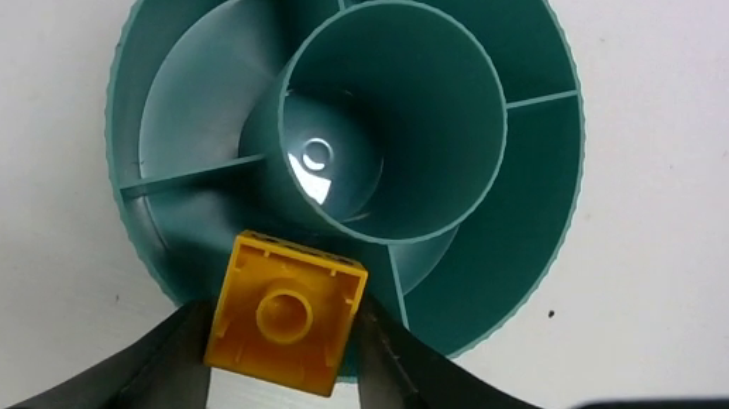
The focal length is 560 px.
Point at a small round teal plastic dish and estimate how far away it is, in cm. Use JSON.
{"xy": [374, 133], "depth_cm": 23.1}
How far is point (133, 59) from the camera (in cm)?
16.5
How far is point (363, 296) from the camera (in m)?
0.139
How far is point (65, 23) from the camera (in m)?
0.234
